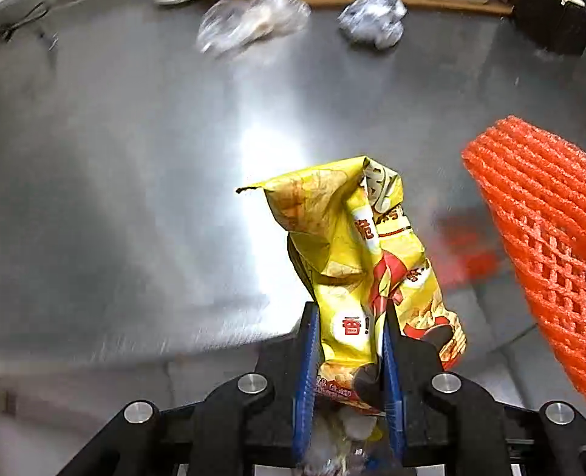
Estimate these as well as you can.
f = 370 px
sensor-to-point at x=46, y=293 distance: 19.5 cm.
the point at x=106, y=318 compared to the point at x=91, y=155, nearer: The point at x=106, y=318.
farther target (the point at x=405, y=425, the point at x=383, y=159): The point at x=383, y=159.
the point at x=156, y=125 camera depth: 26.9 cm.
the point at x=121, y=121 camera range: 27.4 cm.
d(the point at x=121, y=121, the point at x=405, y=425): 29.6 cm.
